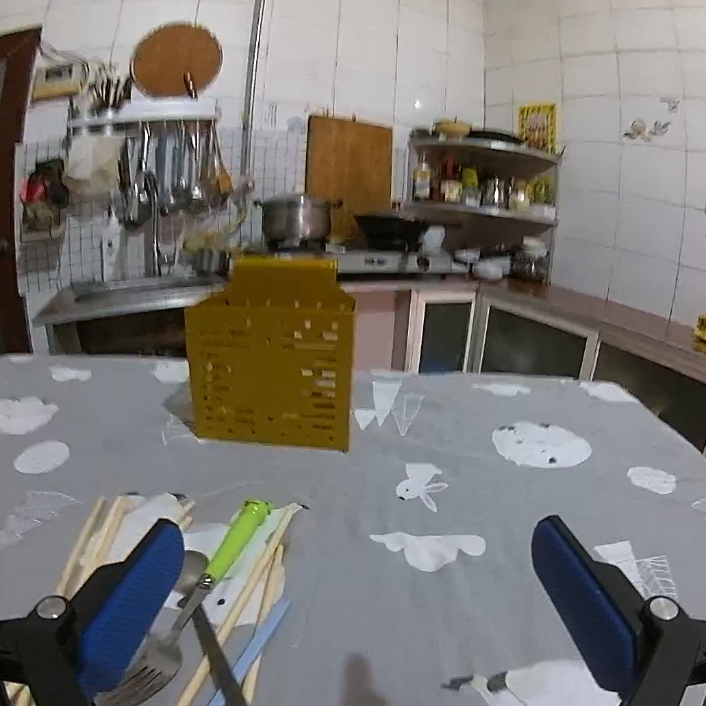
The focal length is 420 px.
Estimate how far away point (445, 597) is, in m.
0.23
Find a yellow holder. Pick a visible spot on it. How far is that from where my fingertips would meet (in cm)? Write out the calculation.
Where the fingertips would meet: pixel (358, 511), depth ≈ 12.9 cm
Yellow holder: pixel (268, 343), depth ≈ 35.7 cm
Ahead = object depth - fingertip depth = 35.7 - 12.9 = 22.8 cm
Right of the fingertips ≈ -7.6 cm
Down from the fingertips ≈ -8.1 cm
Total distance = √(ahead² + right² + down²) = √(22.8² + (-7.6)² + (-8.1)²) = 25.4 cm
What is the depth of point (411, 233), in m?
1.52
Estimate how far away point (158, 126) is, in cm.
120.7
